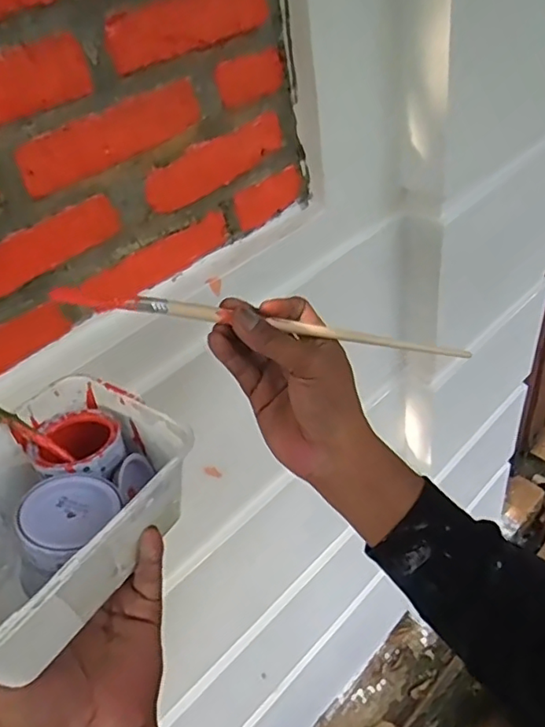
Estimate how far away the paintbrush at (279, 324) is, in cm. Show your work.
Edge pixels: (51, 298), (466, 351)
Physical size across the line of sight ≈ 31.4 cm
Size in the image = √((466 − 51)² + (351 − 298)²) = 418 px
Focal length ≈ 570 px
Distance = focal length × physical size / size in the image = 570 × 31.4 / 418 = 42.8 cm
